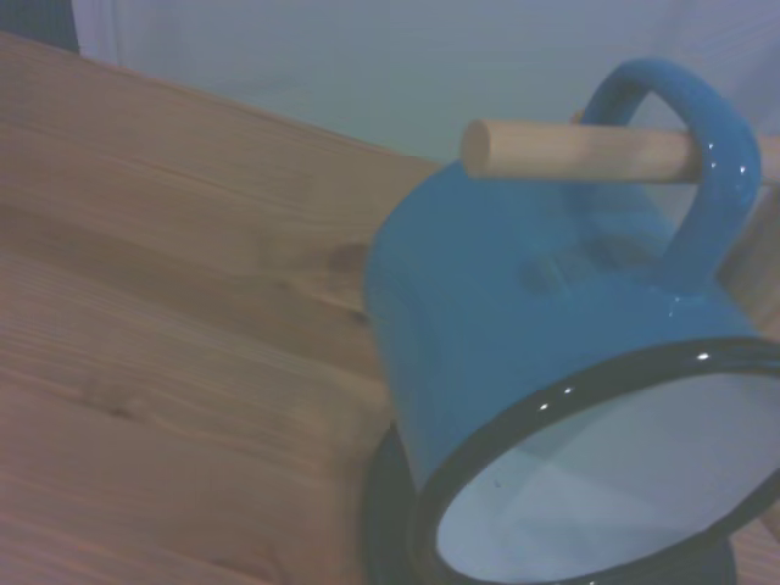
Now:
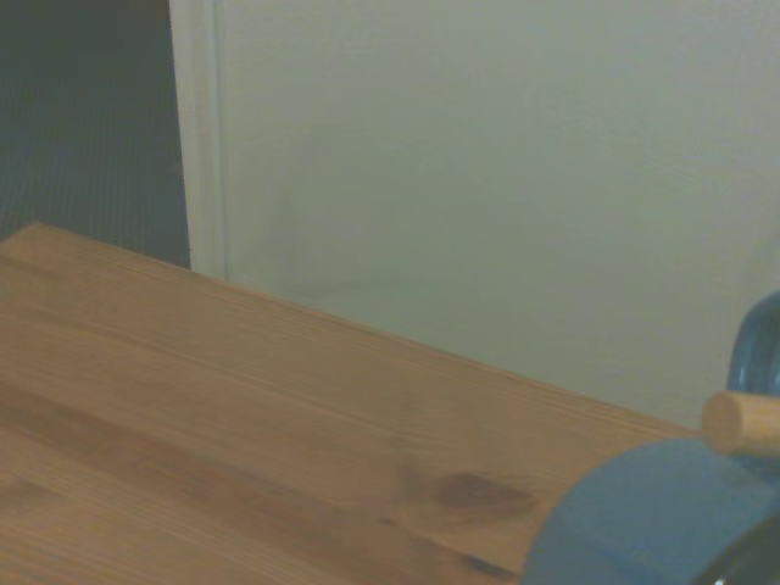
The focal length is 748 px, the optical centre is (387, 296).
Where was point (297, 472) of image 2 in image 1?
[195, 244]
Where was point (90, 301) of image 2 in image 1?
out of view
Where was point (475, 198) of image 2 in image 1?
out of view
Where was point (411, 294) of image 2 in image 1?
[317, 90]
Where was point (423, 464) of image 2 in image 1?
[316, 237]
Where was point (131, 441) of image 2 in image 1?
[25, 218]
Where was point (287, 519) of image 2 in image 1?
[186, 285]
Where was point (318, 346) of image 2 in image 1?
[212, 128]
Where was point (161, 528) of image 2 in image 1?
[63, 294]
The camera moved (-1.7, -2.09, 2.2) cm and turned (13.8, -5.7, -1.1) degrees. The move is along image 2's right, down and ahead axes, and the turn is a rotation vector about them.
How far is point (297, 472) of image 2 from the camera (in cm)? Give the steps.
Same point in image 1: (195, 244)
Lens distortion: small
Without the rotation = (195, 244) rotated by (-13.8, 5.7, 1.1) degrees = (270, 422)
Disparity in y = 422 − 472 = -50 px
Pixels from centre = 422 − 296 = 126 px
Depth = (focal length × move down − pixels from centre × move ahead) / disparity = (748 × (-2.09) − 126 × 2.2) / (-50) = (-1563.32 − 277.2) / (-50) = -1840.52 / (-50) = 36.8 cm
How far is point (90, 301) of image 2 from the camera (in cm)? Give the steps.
Same point in image 1: out of view, so can't triangulate
Depth ≈ 46.0 cm
